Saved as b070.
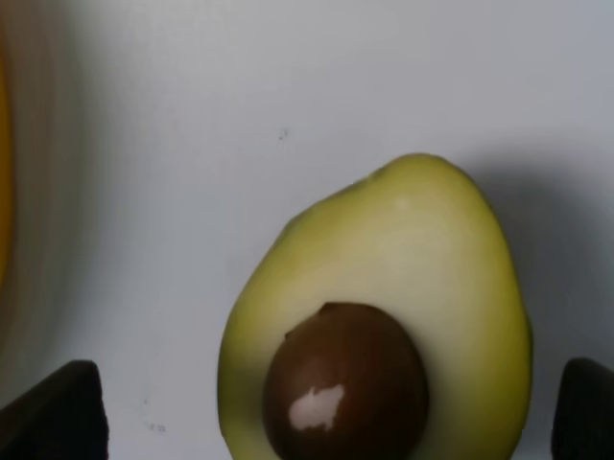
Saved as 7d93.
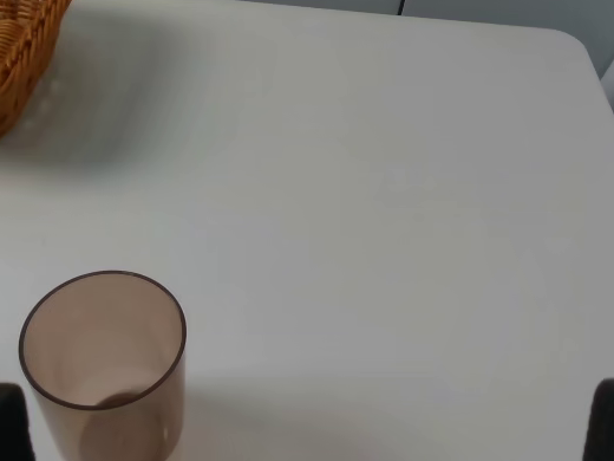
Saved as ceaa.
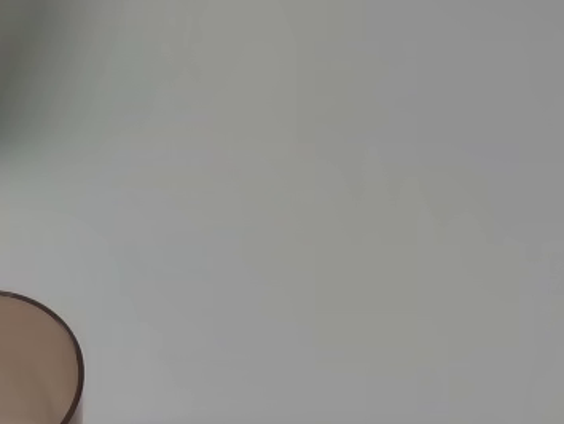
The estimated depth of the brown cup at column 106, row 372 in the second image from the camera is 15.0 inches.
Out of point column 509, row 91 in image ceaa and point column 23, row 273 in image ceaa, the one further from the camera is point column 509, row 91 in image ceaa.
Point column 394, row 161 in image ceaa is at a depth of 21.0 inches.
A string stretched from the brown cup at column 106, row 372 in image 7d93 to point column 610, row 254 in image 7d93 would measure 13.5 inches.
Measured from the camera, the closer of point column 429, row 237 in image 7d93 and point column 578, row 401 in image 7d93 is point column 578, row 401 in image 7d93.
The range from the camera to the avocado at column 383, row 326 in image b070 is 4.1 inches.
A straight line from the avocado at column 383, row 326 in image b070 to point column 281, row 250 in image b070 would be 1.0 inches long.
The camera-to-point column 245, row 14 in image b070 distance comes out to 5.1 inches.
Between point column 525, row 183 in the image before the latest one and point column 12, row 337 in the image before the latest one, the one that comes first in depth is point column 12, row 337 in the image before the latest one.
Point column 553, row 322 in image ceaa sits 18.6 inches from the camera.
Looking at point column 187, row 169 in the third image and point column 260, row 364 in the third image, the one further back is point column 187, row 169 in the third image.
